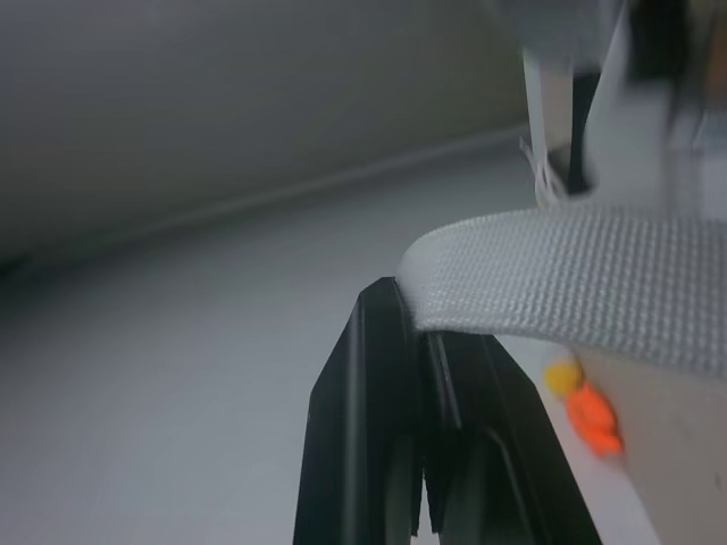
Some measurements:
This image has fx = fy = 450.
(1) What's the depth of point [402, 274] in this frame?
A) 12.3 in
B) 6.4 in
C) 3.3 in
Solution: C)
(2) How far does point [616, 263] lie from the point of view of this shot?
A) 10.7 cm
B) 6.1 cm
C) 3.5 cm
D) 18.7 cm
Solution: B)
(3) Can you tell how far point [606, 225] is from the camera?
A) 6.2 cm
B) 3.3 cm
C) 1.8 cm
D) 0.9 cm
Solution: A)
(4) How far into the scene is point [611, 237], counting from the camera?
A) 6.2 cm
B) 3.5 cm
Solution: A)
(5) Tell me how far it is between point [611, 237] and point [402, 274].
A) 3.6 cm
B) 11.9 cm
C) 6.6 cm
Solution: A)
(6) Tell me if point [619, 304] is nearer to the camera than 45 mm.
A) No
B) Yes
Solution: A)
